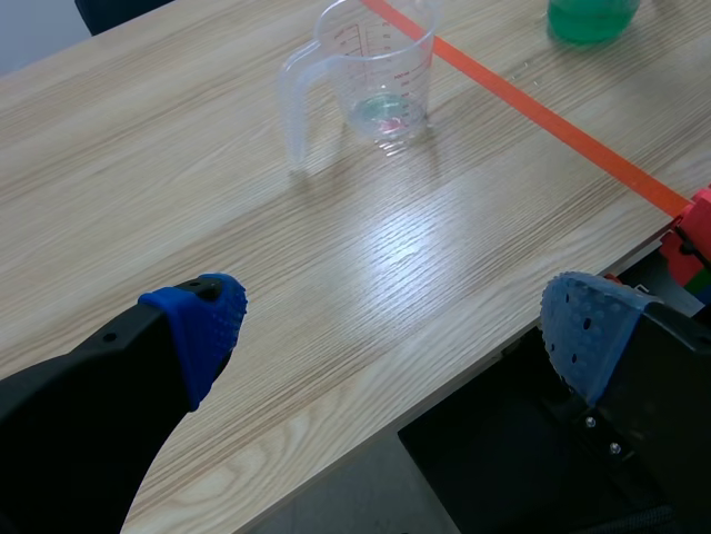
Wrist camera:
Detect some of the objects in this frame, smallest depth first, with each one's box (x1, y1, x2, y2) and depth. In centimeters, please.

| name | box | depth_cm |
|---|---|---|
| clear plastic measuring cup | [279, 0, 437, 162] | 31.2 |
| orange tape strip | [362, 0, 690, 217] | 32.3 |

